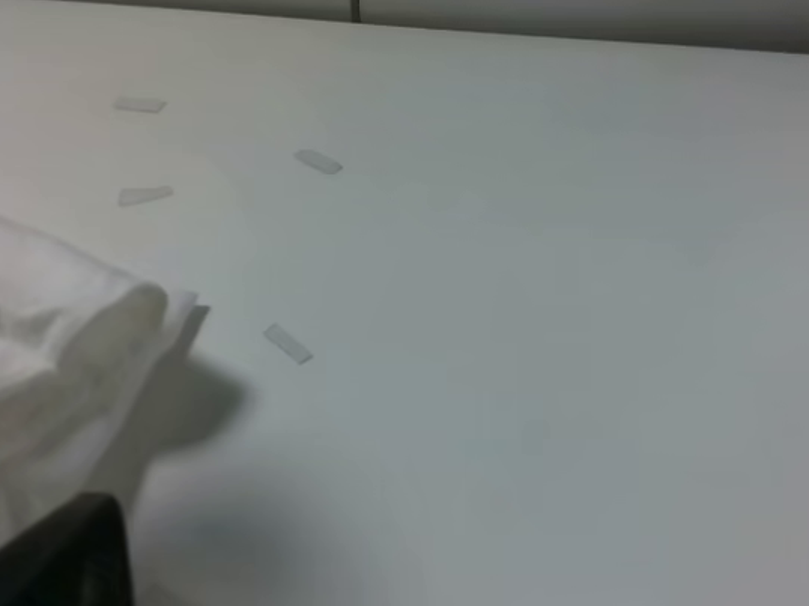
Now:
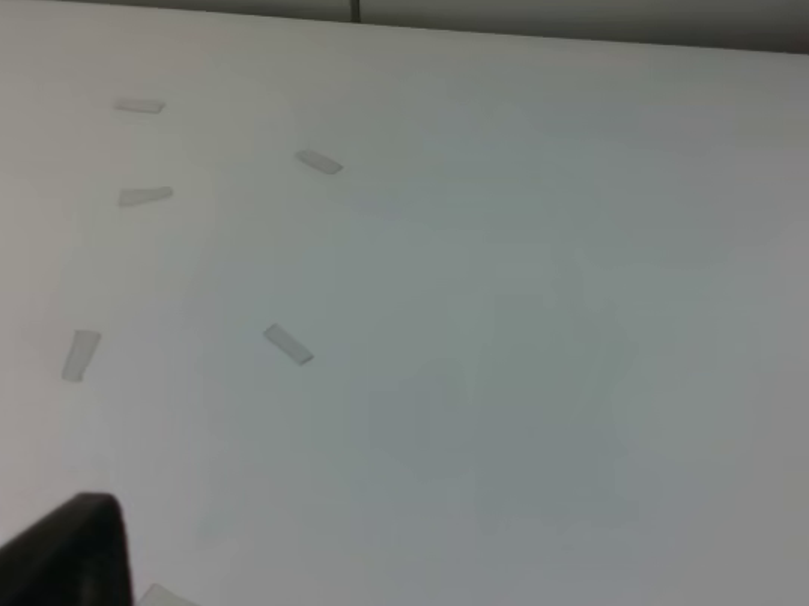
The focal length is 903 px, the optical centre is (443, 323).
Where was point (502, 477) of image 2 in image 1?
[503, 477]
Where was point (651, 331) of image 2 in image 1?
[652, 331]
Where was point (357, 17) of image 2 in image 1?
[356, 16]
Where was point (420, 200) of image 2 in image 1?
[420, 200]
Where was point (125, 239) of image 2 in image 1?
[124, 239]
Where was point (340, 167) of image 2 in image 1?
[340, 167]
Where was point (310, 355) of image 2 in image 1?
[309, 355]
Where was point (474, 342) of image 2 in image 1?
[474, 341]
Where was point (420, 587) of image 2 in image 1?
[420, 587]
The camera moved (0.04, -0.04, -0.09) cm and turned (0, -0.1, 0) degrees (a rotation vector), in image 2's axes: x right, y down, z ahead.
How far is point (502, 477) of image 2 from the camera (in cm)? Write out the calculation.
Same point in image 1: (503, 477)
Lens distortion: small
Without the rotation = (503, 477) rotated by (0, 0.1, 0) degrees = (505, 477)
Shift in x = 505 - 502 = 3 px, too small to triangulate
Depth ≈ 35.9 cm
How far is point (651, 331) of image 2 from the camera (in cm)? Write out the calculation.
Same point in image 1: (652, 331)
Lens distortion: small
Without the rotation = (652, 331) rotated by (0, 0.1, 0) degrees = (654, 331)
Shift in x = 654 - 651 = 3 px, too small to triangulate
Depth ≈ 42.8 cm
